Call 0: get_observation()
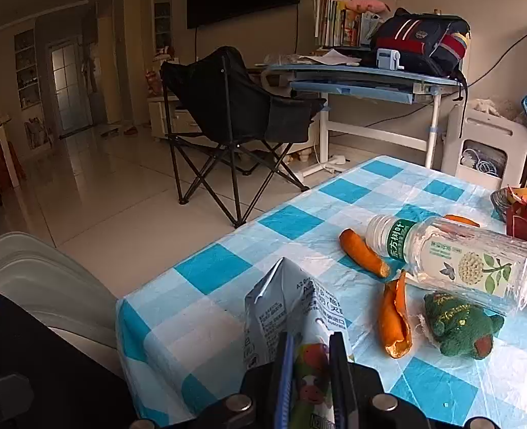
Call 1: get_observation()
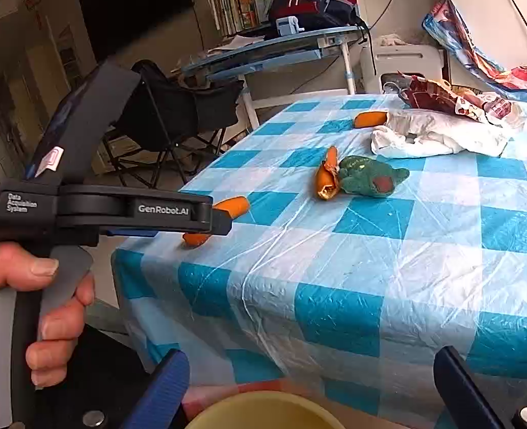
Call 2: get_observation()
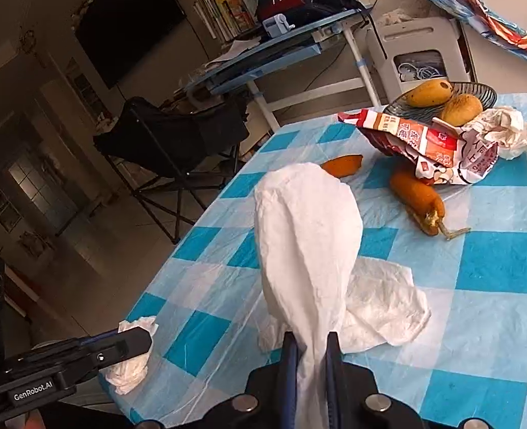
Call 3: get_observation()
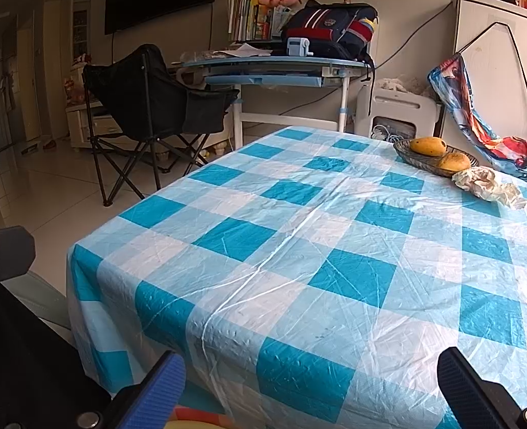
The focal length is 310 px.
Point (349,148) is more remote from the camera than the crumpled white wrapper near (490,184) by 0.17 m.
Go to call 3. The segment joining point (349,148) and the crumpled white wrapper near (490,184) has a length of 0.24 m.
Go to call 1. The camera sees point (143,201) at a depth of 0.15 m.
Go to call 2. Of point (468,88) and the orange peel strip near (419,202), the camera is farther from point (468,88).
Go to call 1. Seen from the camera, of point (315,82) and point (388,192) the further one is point (315,82).
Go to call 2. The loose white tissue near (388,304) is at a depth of 0.17 m.
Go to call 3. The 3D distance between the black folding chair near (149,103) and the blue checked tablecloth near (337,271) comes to 0.99 m.
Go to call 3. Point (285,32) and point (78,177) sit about 1.52 m from each other.
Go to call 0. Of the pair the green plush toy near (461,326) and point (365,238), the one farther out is point (365,238).
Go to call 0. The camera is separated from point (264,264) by 0.29 m.
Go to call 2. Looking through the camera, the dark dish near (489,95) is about 0.29 m away.
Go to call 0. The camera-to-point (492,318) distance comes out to 0.17 m.
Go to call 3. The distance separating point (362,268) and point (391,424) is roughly 0.12 m.
